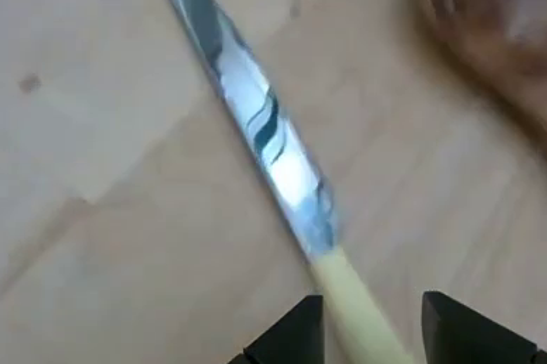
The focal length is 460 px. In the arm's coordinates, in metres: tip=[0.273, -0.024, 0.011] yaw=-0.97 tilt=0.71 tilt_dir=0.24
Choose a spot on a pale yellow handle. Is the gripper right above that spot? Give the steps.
Pale yellow handle: at (360, 315)
Spot straight below the gripper: (340, 319)
Offset right in the picture ≈ 0.006 m
Offset up in the picture ≈ 0.001 m
Picture right, in the arm's axes = (cos(yaw), sin(yaw)) = (cos(-0.97), sin(-0.97)) = (0.565, -0.825)
Picture up, in the arm's axes = (-sin(yaw), cos(yaw)) = (0.825, 0.565)
Move = offset right × picture right + offset up × picture up = 0.006 × (0.565, -0.825) + 0.001 × (0.825, 0.565) = (0.004, -0.004) m
Goal = tip + move = (0.273, -0.024) + (0.004, -0.004) = (0.277, -0.028) m
Distance to move = √(0.004² + (-0.004)²) = 0.006 m
Lined up (within 0.02 m)? 0.006 < 0.02, so yes
